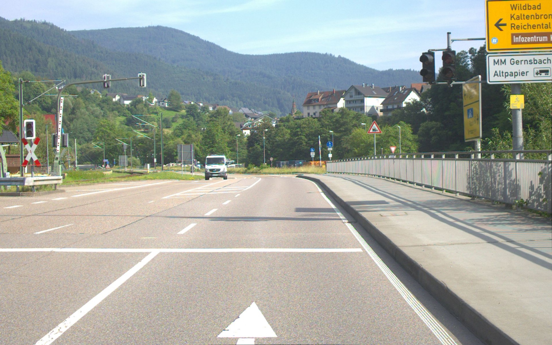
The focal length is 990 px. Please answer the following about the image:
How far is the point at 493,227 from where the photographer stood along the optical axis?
16.7m

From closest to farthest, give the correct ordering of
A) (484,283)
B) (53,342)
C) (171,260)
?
(53,342)
(484,283)
(171,260)

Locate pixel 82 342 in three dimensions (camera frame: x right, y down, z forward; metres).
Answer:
(-1.56, 1.41, 8.02)

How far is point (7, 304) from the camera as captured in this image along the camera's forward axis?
10.3 metres

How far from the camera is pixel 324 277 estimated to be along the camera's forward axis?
12.3 meters

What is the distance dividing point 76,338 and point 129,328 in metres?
0.66

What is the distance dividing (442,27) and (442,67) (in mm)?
832

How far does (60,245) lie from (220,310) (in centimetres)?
756

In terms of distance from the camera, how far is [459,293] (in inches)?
379

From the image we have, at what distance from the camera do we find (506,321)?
26.5ft

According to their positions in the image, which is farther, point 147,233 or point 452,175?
point 452,175

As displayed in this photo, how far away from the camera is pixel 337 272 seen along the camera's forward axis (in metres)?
12.8

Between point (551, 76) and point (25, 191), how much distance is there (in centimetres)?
2454

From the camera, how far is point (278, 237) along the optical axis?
1792cm

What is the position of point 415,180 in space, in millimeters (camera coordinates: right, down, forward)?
(5540, 428, 38490)

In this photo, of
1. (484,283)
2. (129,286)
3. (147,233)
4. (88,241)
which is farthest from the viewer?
(147,233)

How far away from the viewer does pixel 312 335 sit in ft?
27.5

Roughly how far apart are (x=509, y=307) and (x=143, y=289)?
4354 millimetres

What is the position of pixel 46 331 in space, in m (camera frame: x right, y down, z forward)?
(-2.00, 1.42, 8.65)

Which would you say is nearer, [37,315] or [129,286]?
[37,315]

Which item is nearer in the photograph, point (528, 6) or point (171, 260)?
point (171, 260)

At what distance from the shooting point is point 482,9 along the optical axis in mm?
20250

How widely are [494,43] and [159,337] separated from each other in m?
13.3
